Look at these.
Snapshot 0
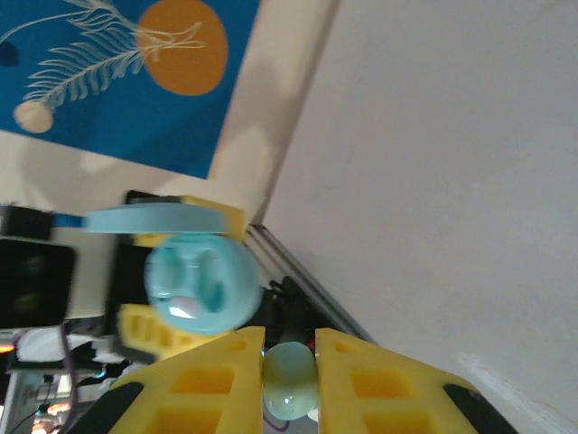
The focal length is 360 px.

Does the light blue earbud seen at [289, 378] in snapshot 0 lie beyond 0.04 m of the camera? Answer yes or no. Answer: Yes
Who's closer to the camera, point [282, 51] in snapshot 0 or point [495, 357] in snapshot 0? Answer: Point [495, 357] in snapshot 0
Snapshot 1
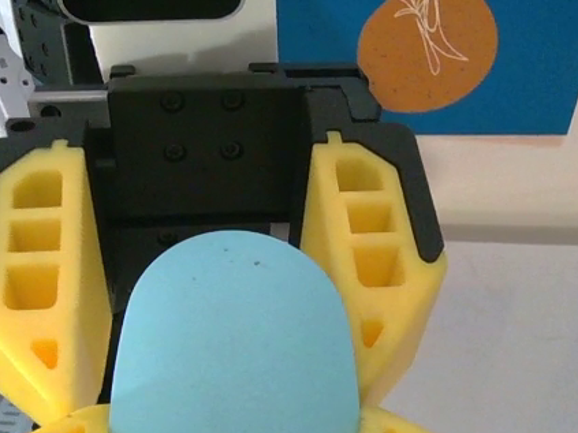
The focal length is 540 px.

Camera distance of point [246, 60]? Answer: 0.160 m
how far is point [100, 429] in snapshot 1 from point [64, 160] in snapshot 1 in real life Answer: 0.067 m
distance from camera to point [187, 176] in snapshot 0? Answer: 0.718 m
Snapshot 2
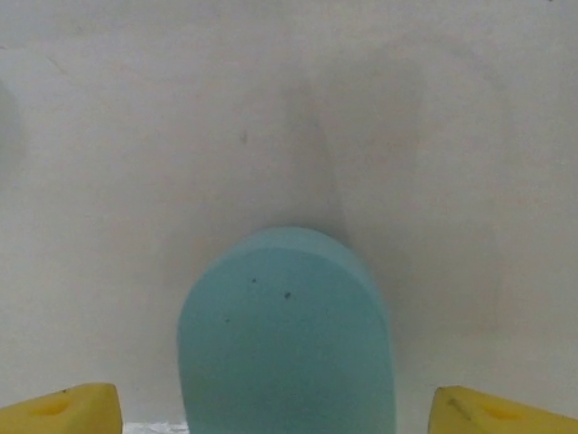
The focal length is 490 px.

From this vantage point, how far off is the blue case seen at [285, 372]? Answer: 0.085 m
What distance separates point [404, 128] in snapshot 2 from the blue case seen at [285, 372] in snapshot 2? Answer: 0.054 m
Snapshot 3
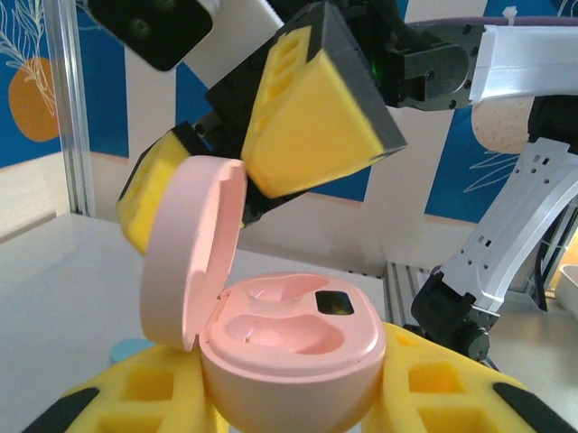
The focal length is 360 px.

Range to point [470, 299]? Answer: 0.395 m
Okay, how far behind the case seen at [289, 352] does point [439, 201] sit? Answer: 0.637 m
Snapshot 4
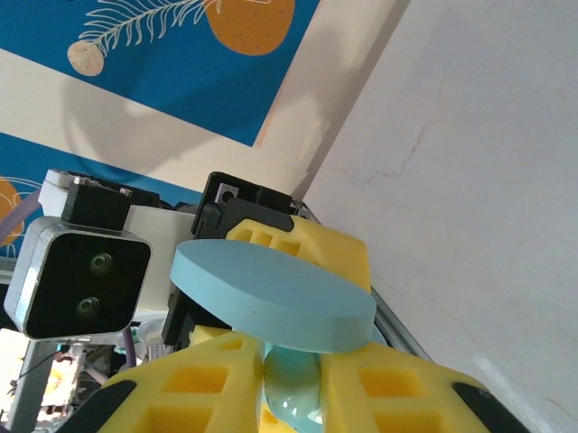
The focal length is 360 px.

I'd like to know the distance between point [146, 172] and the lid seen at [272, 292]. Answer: 0.646 m
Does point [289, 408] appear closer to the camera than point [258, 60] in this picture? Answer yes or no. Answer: Yes
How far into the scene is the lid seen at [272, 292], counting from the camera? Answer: 0.075 m
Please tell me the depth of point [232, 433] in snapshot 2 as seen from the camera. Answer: 0.091 m
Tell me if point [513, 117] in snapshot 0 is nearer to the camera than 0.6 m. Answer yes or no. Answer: Yes
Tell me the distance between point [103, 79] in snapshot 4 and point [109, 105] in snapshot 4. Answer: 0.040 m
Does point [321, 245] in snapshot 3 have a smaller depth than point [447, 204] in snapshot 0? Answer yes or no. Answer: No
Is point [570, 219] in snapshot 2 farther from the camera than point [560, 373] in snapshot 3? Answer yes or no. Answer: No
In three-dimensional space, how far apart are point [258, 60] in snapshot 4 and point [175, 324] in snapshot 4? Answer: 0.568 m
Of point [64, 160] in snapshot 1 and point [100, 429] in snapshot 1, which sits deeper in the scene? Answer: Point [64, 160] in snapshot 1
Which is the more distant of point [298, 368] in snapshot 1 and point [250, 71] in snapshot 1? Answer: Point [250, 71] in snapshot 1
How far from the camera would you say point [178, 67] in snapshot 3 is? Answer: 0.704 m
